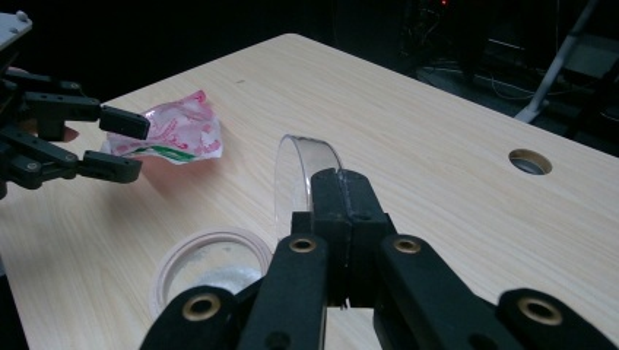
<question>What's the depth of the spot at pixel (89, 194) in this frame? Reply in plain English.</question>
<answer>Around 376 mm.</answer>
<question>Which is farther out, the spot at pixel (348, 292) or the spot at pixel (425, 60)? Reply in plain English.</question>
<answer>The spot at pixel (425, 60) is farther.</answer>
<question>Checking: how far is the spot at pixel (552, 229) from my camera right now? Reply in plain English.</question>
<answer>Estimated at 328 mm.</answer>
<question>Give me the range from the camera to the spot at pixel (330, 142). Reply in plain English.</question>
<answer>Approximately 437 mm.</answer>
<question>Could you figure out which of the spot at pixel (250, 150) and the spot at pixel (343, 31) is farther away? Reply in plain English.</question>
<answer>It would be the spot at pixel (343, 31).</answer>
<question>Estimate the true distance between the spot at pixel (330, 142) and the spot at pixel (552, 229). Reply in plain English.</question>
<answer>Around 269 mm.</answer>
